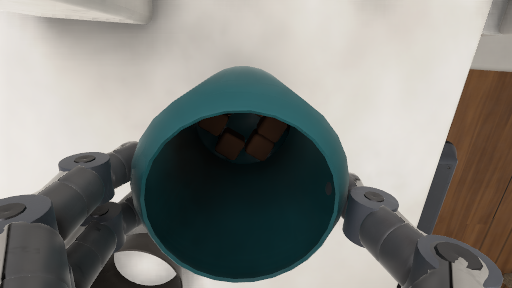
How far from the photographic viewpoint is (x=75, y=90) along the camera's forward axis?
0.945 feet

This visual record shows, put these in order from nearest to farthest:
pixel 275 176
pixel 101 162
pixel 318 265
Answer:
1. pixel 101 162
2. pixel 275 176
3. pixel 318 265

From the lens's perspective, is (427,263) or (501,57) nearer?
(427,263)

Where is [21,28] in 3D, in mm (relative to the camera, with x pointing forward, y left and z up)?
(265, 241, 118)

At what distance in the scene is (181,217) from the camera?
0.136 metres

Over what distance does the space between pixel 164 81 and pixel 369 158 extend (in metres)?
0.266

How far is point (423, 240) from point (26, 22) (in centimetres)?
37.3

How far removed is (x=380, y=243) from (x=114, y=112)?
302 mm

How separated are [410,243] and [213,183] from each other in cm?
13.6

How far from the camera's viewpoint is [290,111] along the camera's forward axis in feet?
0.292

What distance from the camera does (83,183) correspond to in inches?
3.29

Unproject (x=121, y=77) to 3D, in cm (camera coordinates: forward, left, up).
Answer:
(28.5, 14.8, 7.3)

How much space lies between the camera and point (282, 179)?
0.187m

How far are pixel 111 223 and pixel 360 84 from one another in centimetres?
28.3

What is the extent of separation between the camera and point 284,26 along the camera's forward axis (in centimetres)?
27.4

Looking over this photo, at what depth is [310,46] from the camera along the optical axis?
11.09 inches

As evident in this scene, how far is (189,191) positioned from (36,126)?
0.856ft

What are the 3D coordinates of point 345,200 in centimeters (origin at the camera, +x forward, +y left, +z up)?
(10.8, -3.7, -2.4)

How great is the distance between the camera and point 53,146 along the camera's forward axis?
30.9 centimetres

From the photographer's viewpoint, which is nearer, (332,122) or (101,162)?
(101,162)

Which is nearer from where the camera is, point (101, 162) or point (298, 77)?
point (101, 162)

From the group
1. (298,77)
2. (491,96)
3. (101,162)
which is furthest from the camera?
(491,96)

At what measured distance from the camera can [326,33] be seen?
278mm
